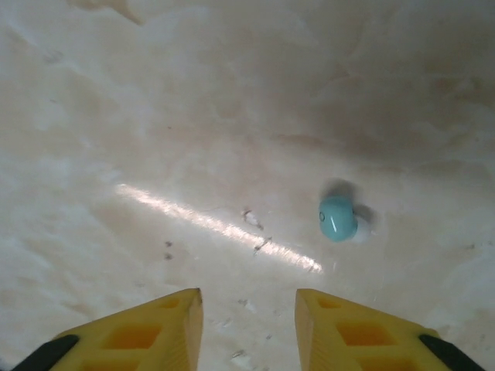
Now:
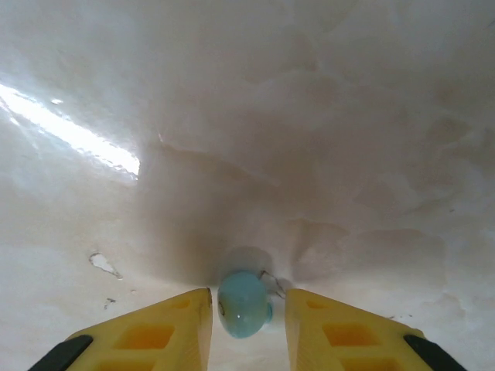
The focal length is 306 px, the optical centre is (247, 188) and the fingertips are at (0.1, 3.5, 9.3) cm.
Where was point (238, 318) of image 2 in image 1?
[334, 227]
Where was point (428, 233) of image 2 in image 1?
[466, 160]
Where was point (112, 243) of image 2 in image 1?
[256, 203]
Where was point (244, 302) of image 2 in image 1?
[337, 217]
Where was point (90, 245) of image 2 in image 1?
[243, 206]
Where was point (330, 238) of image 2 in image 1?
[392, 176]
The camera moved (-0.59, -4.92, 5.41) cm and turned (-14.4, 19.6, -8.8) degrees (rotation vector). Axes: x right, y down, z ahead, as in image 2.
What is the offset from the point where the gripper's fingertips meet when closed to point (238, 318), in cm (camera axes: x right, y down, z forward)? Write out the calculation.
Same point in image 1: (334, 227)
Lens distortion: small
With the camera's turn undone = (334, 227) rotated by (14.4, -19.6, 8.8) degrees = (226, 154)
Parallax in y = 154 - 318 = -164 px
Pixels from centre = 154 - 188 = -34 px
Depth = (focal length * move down - pixels from centre * move ahead) / parallax = (306 * (-4.92) - (-34) * 5.41) / (-164) = (-1505.52 - (-183.94)) / (-164) = -1321.58 / (-164) = 8.1 cm
Right of the camera = (x - centre x) * depth / focal length = (238 - 247) * 8.1 / 306 = -0.2 cm
Down from the camera = (y - centre y) * depth / focal length = (318 - 188) * 8.1 / 306 = 3.4 cm
From the fingertips = (right, down, depth) - fingertips = (-0.2, 3.4, 8.1) - (0.1, 3.5, 9.3) = (-0.3, -0.1, -1.2) cm
If I closed now, would that point be between the fingertips? yes
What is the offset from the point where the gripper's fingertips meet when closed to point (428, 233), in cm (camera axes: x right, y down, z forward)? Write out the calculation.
Same point in image 1: (466, 160)
Lens distortion: small
With the camera's turn undone = (466, 160) rotated by (14.4, -19.6, 8.8) degrees = (347, 113)
Parallax in y = 113 - 233 = -120 px
Pixels from centre = 113 - 188 = -75 px
Depth = (focal length * move down - pixels from centre * move ahead) / parallax = (306 * (-4.92) - (-75) * 5.41) / (-120) = (-1505.52 - (-405.75)) / (-120) = -1099.77 / (-120) = 9.2 cm
Right of the camera = (x - centre x) * depth / focal length = (428 - 247) * 9.2 / 306 = 5.4 cm
Down from the camera = (y - centre y) * depth / focal length = (233 - 188) * 9.2 / 306 = 1.4 cm
From the fingertips = (right, down, depth) - fingertips = (5.4, 1.4, 9.2) - (0.1, 3.5, 9.3) = (5.3, -2.1, -0.1) cm
If I closed now, would that point be between the fingertips? no
